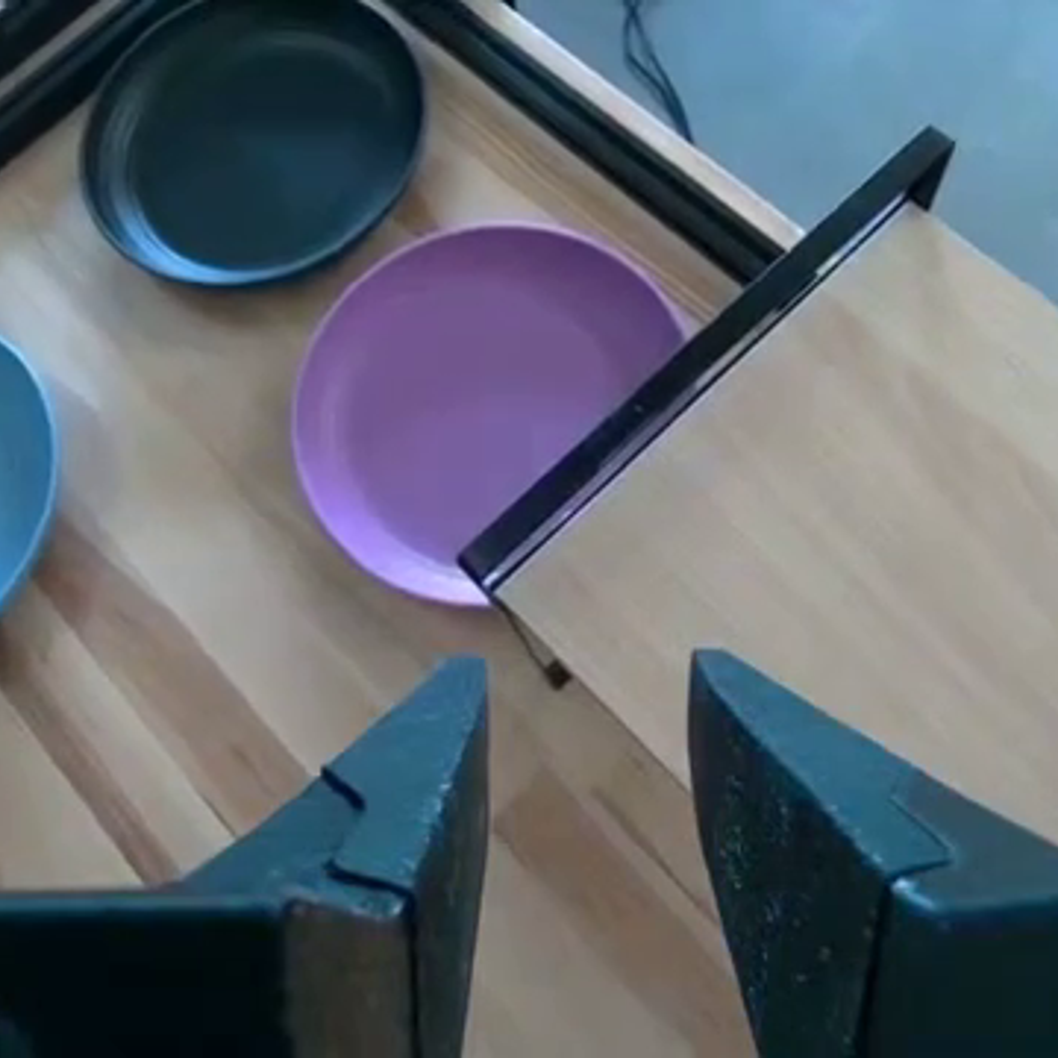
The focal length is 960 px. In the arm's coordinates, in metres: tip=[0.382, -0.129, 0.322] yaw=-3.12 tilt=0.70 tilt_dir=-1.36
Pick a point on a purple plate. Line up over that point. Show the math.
Purple plate: pixel (501, 333)
Going straight down, the gripper lands at: (645, 813)
Offset right in the picture ≈ -0.064 m
Offset up in the picture ≈ 0.237 m
Picture right, in the arm's axes = (cos(yaw), sin(yaw)) = (cos(-3.12), sin(-3.12)) = (-1.000, -0.022)
Picture up, in the arm's axes = (-sin(yaw), cos(yaw)) = (0.022, -1.000)
Move = offset right × picture right + offset up × picture up = -0.064 × (-1.000, -0.022) + 0.237 × (0.022, -1.000) = (0.069, -0.236) m
Goal = tip + move = (0.382, -0.129) + (0.069, -0.236) = (0.451, -0.365) m
Distance to move = √(0.069² + (-0.236)²) = 0.246 m
Already lined up (within 0.02 m)? 0.246 ≥ 0.02, so no
